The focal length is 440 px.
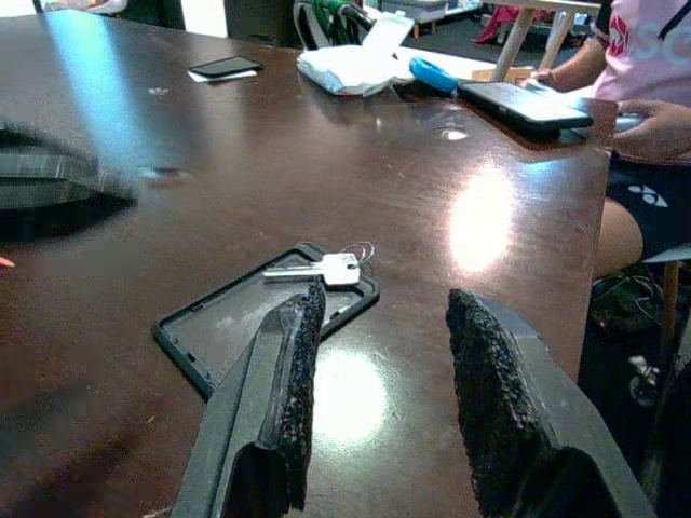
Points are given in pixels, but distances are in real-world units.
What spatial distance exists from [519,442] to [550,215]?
287 mm

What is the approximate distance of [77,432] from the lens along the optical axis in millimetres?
174

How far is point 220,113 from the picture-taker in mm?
509

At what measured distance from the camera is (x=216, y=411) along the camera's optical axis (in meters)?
0.074

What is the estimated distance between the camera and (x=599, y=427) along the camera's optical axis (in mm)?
70

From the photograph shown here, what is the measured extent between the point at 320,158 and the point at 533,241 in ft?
0.665

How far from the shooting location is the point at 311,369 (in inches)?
3.49

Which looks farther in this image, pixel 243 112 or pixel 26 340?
pixel 243 112

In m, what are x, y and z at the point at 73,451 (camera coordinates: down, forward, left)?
(0.077, 0.168, 0.103)

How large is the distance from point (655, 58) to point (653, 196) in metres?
0.230

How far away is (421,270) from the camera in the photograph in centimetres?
26.4

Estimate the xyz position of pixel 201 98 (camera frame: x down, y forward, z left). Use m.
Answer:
(-0.190, 0.549, 0.178)

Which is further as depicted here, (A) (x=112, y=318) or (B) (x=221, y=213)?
(B) (x=221, y=213)

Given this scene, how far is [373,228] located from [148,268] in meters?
0.144

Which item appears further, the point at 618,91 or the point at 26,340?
the point at 618,91

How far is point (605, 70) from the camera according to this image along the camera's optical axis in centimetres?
81.5

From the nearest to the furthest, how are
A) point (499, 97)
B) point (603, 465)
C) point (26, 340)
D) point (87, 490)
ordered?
1. point (603, 465)
2. point (87, 490)
3. point (26, 340)
4. point (499, 97)

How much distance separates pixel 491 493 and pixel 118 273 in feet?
0.791

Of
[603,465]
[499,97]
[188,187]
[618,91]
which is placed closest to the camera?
[603,465]

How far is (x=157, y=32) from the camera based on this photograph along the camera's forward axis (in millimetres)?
890

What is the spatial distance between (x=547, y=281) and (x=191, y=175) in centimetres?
28.7

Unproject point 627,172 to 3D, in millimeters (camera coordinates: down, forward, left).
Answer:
(-131, 724, -469)

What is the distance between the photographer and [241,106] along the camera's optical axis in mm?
532
